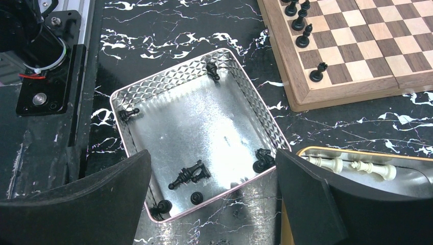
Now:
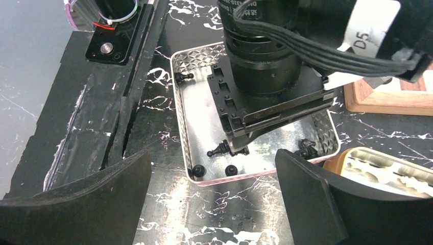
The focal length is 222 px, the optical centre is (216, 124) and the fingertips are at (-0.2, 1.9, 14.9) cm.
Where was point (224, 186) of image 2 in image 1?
[194, 214]
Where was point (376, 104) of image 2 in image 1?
[315, 102]
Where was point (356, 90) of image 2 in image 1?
[295, 92]
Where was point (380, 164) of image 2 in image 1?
[331, 155]
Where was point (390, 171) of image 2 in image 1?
[340, 160]
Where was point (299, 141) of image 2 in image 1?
[256, 151]
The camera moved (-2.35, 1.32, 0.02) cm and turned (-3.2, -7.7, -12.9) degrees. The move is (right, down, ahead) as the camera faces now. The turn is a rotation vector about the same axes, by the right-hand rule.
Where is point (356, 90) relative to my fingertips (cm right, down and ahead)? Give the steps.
Match in image 1: (295, 92)
Lens distortion: small
Without the rotation = (295, 92) rotated by (3.2, 7.7, 12.9) degrees = (338, 100)
Disparity in x = 338 - 356 = -18 px
Pixels from centre = 338 - 216 = 122 px
Depth = (focal length · move right - pixels from centre · move ahead) / disparity = (222 · (-2.35) - 122 · 0.02) / (-18) = (-521.7 - 2.44) / (-18) = -524.14 / (-18) = 29.1 cm
Right of the camera ≈ 18.5 cm
Down from the camera ≈ -4.5 cm
From the fingertips = (right, down, depth) - fingertips = (18.5, -4.5, 29.1) - (-0.2, 1.9, 14.9) = (18.7, -6.4, 14.2) cm
Between the fingers? no
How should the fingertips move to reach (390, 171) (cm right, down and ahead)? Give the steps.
Match in image 1: (340, 160)
Lens distortion: small
Without the rotation = (340, 160) rotated by (3.2, 7.7, 12.9) degrees = (369, 182)
Disparity in x = 369 - 390 = -21 px
Pixels from centre = 369 - 216 = 153 px
Depth = (focal length · move right - pixels from centre · move ahead) / disparity = (222 · (-2.35) - 153 · 0.02) / (-21) = (-521.7 - 3.06) / (-21) = -524.76 / (-21) = 25.0 cm
Right of the camera ≈ 19.8 cm
Down from the camera ≈ 5.4 cm
From the fingertips = (right, down, depth) - fingertips = (19.8, 5.4, 25.0) - (-0.2, 1.9, 14.9) = (20.0, 3.5, 10.1) cm
Between the fingers? no
